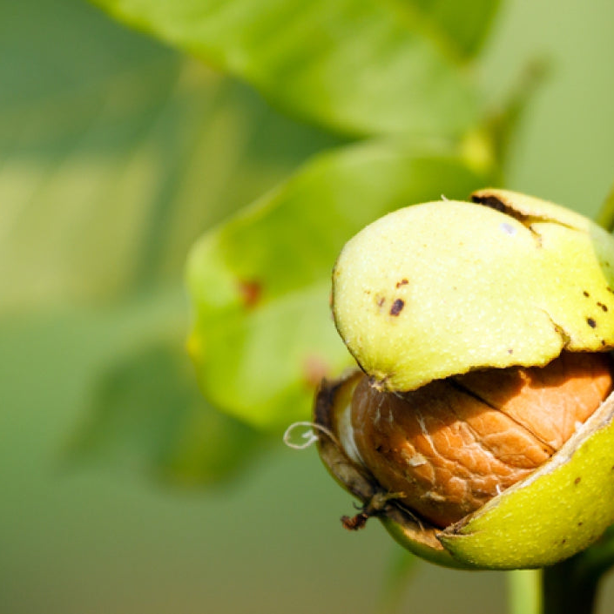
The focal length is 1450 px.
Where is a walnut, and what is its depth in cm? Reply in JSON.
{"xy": [475, 431], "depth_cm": 19.1}
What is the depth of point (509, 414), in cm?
18.9
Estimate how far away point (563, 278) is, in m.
0.188
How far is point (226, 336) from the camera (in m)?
0.285
